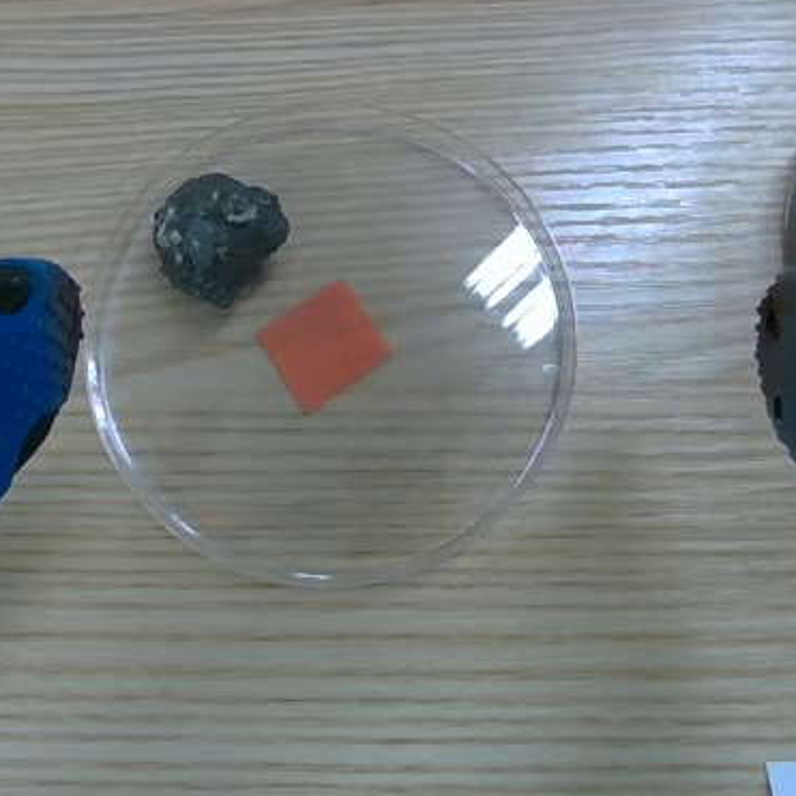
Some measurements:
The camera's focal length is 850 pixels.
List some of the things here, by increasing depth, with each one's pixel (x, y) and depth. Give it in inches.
- dark gray rock: [215, 234], 6.0 in
- orange paper square: [322, 346], 6.6 in
- clear petri dish: [466, 284], 6.7 in

